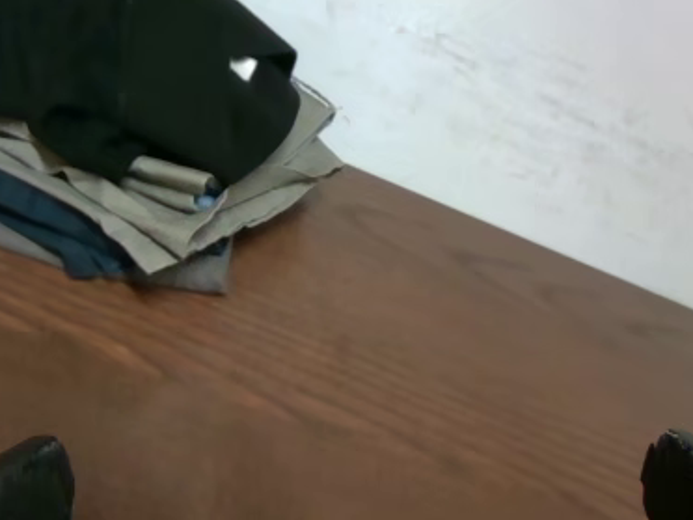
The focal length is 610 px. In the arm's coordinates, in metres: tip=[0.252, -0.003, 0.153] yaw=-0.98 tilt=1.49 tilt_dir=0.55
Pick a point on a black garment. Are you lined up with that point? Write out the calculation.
Black garment: pixel (77, 34)
Going straight down, the gripper lands: below the image
Gap right in the image ≈ -0.141 m
Gap up in the image ≈ 0.278 m
Image right, in the arm's axes = (cos(yaw), sin(yaw)) = (cos(-0.98), sin(-0.98)) = (0.557, -0.830)
Image up, in the arm's axes = (-sin(yaw), cos(yaw)) = (0.830, 0.557)
Move = gap right × image right + gap up × image up = -0.141 × (0.557, -0.830) + 0.278 × (0.830, 0.557) = (0.152, 0.272) m
Target = tip + move = (0.252, -0.003) + (0.152, 0.272) = (0.404, 0.269) m
Distance to move = √(0.152² + 0.272²) = 0.312 m
Lined up (within 0.02 m)? 0.312 ≥ 0.02, so no
